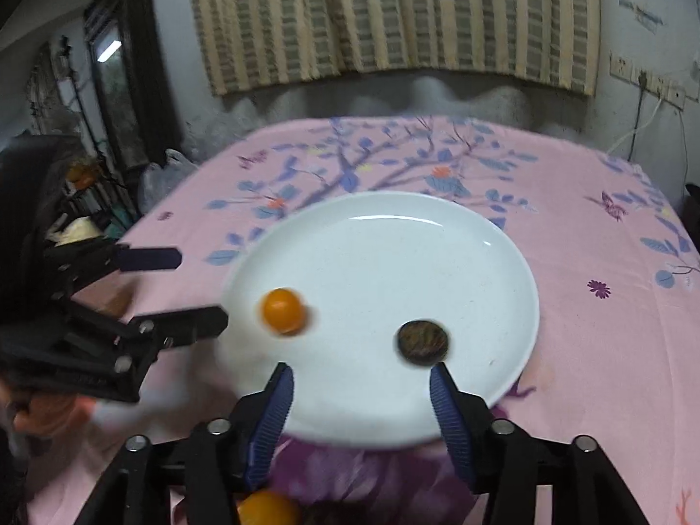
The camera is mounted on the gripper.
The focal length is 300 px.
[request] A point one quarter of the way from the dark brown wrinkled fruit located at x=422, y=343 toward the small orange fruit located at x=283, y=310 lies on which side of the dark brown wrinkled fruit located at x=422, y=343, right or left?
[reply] left
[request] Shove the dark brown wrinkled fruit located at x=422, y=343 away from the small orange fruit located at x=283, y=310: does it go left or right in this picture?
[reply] right
